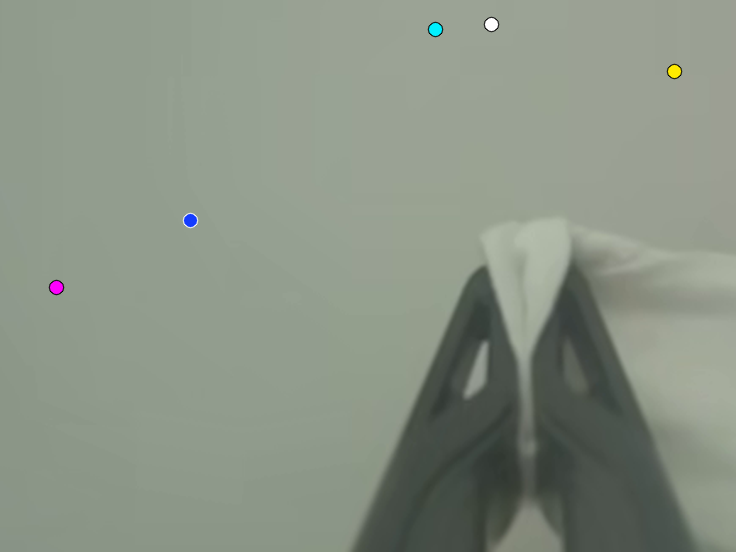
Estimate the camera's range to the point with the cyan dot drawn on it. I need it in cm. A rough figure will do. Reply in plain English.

It's about 36 cm away.

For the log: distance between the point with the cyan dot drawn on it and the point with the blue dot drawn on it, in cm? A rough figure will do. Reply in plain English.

I get 14 cm.

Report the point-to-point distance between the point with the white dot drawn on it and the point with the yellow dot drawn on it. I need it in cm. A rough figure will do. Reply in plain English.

~8 cm

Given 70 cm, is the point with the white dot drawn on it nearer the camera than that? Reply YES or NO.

YES

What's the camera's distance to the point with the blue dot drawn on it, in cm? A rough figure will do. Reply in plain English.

The camera is 40 cm from the point with the blue dot drawn on it.

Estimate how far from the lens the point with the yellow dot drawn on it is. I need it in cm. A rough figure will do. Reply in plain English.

I'd estimate 35 cm.

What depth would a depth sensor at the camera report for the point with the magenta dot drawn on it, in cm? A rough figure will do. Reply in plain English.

Maybe 39 cm.

